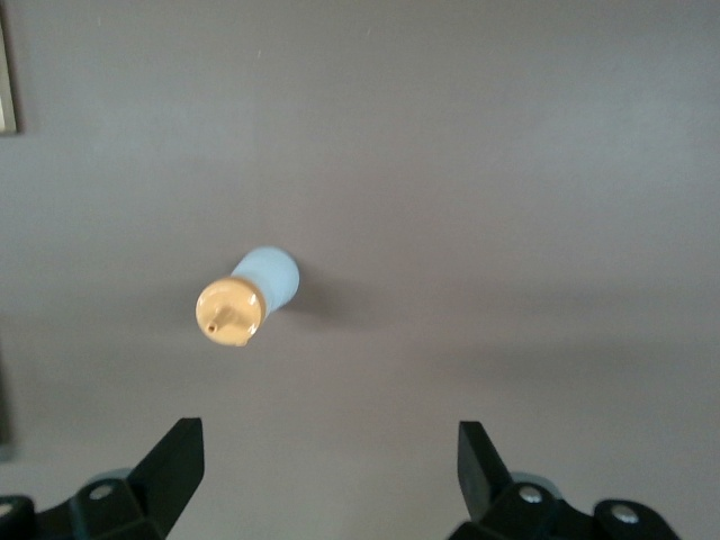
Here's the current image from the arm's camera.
the point at column 230, row 221 distance from viewpoint: 0.496 m
viewer distance to the point at column 394, row 378: 0.521 m
deeper of the point at column 20, row 489 and the point at column 483, row 24: The point at column 20, row 489
the point at column 288, row 244 depth estimate: 0.498 m
depth at the point at column 647, row 491: 0.534 m
est. distance the point at column 483, row 24 to the point at column 110, row 142: 0.426 m
estimated 3D distance, the point at column 230, row 221 to the point at column 647, row 491: 0.603 m
